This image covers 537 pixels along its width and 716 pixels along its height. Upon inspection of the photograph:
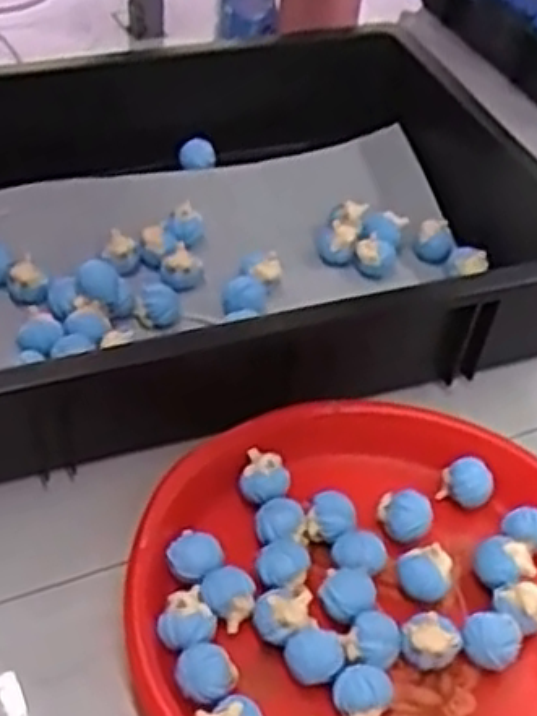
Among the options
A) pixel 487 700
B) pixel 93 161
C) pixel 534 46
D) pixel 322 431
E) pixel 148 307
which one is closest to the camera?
pixel 487 700

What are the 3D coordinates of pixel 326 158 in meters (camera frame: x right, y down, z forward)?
(0.045, -0.154, 0.783)

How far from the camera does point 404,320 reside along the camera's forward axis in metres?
0.563

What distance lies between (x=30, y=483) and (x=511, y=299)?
0.974 feet

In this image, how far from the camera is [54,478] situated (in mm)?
552

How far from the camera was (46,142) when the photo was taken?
0.711 m

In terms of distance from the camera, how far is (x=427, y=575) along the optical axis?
0.507m

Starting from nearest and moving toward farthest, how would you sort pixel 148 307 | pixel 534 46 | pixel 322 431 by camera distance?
pixel 322 431 → pixel 148 307 → pixel 534 46

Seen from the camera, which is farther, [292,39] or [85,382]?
[292,39]

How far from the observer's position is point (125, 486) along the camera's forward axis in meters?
0.560

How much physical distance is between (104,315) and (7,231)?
0.110 m

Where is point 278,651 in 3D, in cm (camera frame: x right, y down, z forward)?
(0.5, 14.4, 48.0)

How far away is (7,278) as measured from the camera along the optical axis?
637 millimetres

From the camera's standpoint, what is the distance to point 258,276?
658 mm

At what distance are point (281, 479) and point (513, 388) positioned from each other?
184mm

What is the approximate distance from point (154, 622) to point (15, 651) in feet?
0.231

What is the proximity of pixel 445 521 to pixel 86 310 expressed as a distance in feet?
0.818

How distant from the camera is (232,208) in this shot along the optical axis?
76.1cm

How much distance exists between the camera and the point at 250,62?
0.774 m

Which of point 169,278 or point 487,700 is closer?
point 487,700

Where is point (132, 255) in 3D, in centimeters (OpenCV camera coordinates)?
(-9.1, -6.8, 66.8)

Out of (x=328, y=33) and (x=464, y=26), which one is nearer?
(x=328, y=33)

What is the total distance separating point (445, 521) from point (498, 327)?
126mm
